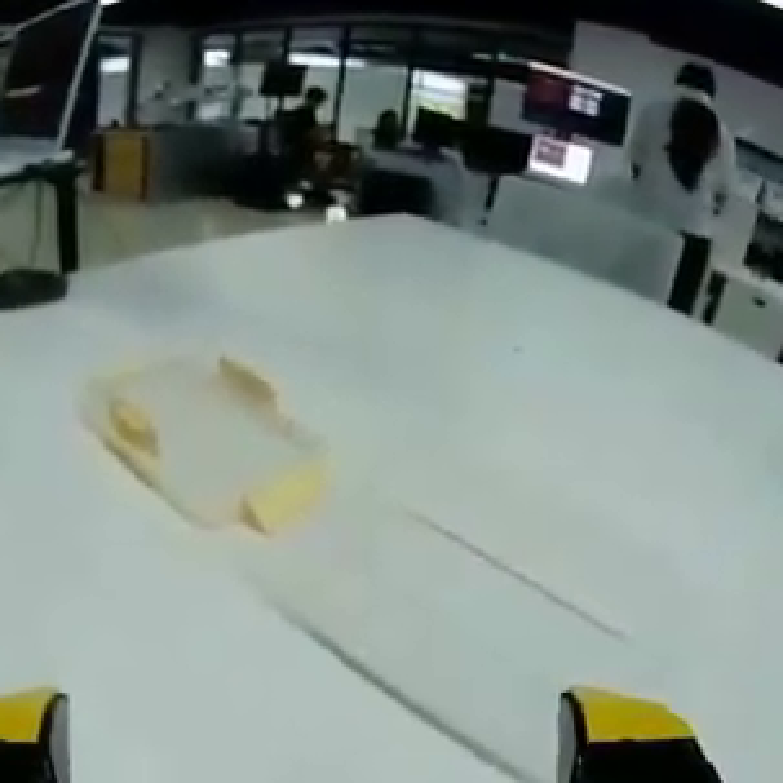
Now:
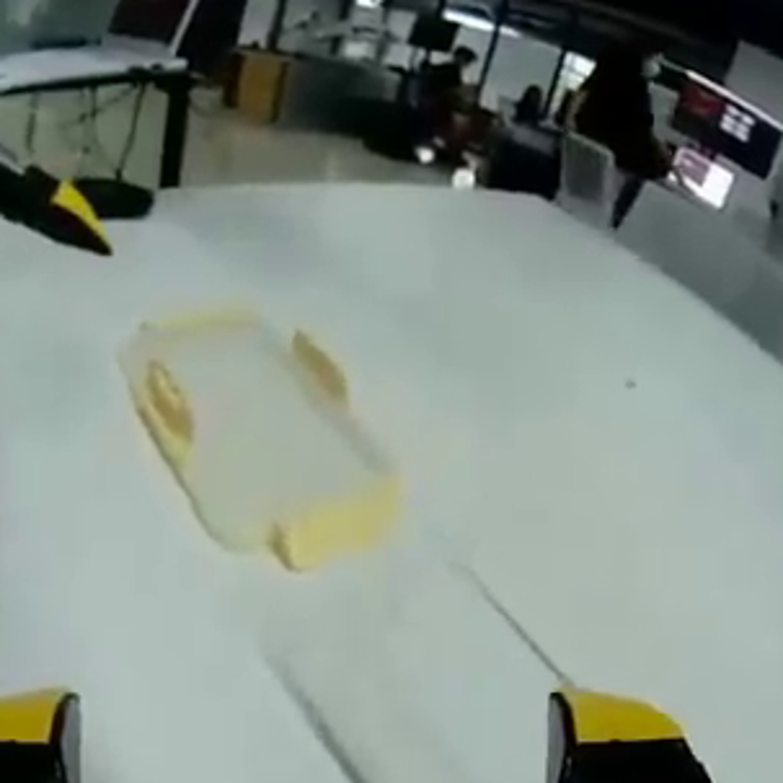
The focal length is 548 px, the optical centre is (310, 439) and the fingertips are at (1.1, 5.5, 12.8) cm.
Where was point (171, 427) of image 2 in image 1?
[137, 446]
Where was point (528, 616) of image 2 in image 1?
[480, 537]
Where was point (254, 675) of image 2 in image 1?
[254, 619]
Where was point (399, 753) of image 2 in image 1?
[399, 653]
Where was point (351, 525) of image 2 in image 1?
[302, 493]
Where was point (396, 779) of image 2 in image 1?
[403, 674]
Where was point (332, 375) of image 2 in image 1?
[258, 386]
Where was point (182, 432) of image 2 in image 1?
[148, 448]
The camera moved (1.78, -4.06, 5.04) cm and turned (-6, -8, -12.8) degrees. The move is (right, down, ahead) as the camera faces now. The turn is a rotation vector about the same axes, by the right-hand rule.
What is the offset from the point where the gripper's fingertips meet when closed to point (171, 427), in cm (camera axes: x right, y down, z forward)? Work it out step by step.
Same point in image 1: (137, 446)
Lens distortion: small
Without the rotation = (137, 446) rotated by (6, 8, 12.8) degrees = (226, 360)
Parallax in y = 360 - 427 = -67 px
Pixels from centre = 360 - 439 = -79 px
Depth = (focal length × move down - pixels from centre × move ahead) / parallax = (548 × (-4.06) - (-79) × 5.04) / (-67) = (-2224.88 - (-398.16)) / (-67) = -1826.72 / (-67) = 27.3 cm
Right of the camera = (x - centre x) × depth / focal length = (171 - 310) × 27.3 / 548 = -6.9 cm
Down from the camera = (y - centre y) × depth / focal length = (427 - 439) × 27.3 / 548 = -0.6 cm
Offset = (right, down, depth) - fingertips = (-6.9, -0.6, 27.3) - (1.1, 5.5, 12.8) = (-8.0, -6.1, 14.5) cm
Between the fingers? no
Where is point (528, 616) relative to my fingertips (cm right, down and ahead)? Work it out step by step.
Same point in image 1: (480, 537)
Lens distortion: too large to triangulate
Depth ≈ 24.8 cm
Right of the camera ≈ 10.9 cm
Down from the camera ≈ 8.8 cm
Offset = (right, down, depth) - fingertips = (10.9, 8.8, 24.8) - (1.1, 5.5, 12.8) = (9.8, 3.3, 12.0) cm
Between the fingers? no
